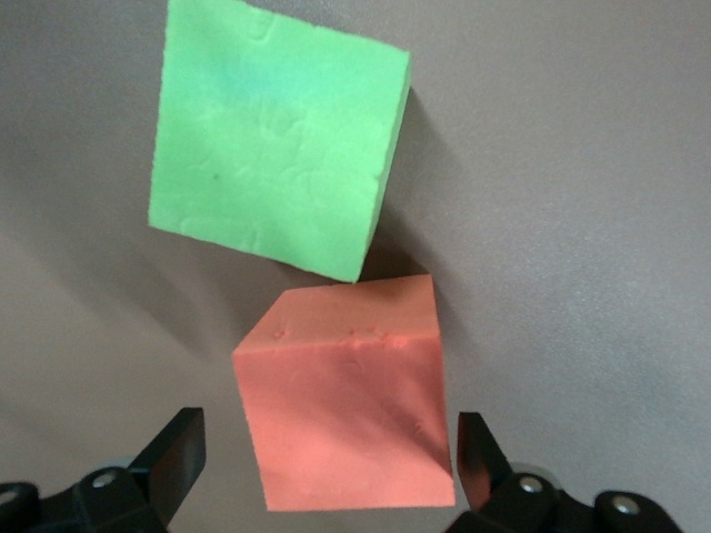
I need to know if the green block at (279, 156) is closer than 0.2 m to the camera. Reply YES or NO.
YES

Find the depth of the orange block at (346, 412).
0.127 m or so.

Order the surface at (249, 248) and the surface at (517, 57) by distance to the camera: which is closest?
That's the surface at (249, 248).

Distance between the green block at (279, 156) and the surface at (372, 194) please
Approximately 0.025 m.

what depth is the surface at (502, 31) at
Depth: 0.148 m.

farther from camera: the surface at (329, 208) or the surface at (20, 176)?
The surface at (20, 176) is further.

